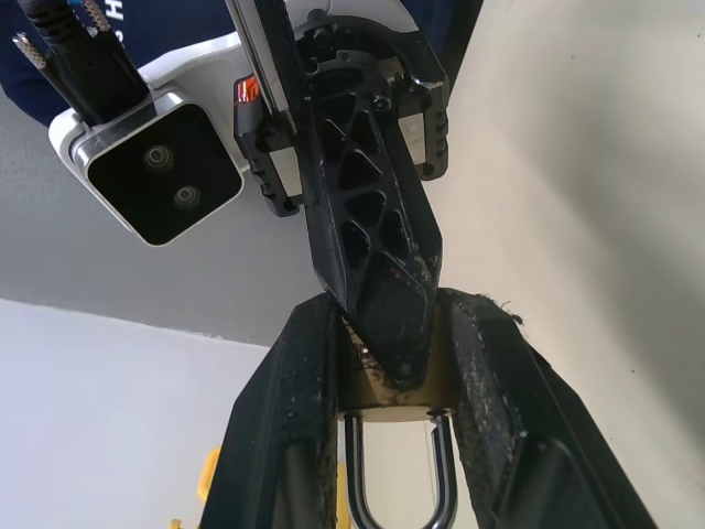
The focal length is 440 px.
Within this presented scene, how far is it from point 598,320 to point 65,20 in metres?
0.217

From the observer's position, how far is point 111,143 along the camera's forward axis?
0.127 metres

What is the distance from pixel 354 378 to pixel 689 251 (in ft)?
0.445

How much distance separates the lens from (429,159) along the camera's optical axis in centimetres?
14.8

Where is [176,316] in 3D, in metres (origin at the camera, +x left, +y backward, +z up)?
(0.343, -0.843, -0.097)

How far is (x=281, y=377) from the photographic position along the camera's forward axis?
0.067 metres

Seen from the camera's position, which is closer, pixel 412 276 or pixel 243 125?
pixel 412 276

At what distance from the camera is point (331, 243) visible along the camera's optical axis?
3.50 inches

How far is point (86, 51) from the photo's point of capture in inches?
4.52

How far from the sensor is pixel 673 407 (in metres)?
0.146

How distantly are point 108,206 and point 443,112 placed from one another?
0.110 metres

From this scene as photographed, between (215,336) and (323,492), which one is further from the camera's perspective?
(215,336)

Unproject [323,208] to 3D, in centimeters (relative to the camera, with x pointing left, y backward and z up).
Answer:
(0.7, -9.6, 1.3)

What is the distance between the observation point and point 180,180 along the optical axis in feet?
0.472

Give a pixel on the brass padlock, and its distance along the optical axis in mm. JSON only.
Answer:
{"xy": [383, 403], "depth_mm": 80}

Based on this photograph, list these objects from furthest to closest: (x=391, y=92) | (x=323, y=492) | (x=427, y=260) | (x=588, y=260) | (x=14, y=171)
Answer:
(x=14, y=171) > (x=588, y=260) > (x=391, y=92) > (x=427, y=260) > (x=323, y=492)

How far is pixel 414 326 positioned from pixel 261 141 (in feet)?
0.245

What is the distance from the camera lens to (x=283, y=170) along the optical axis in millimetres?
136
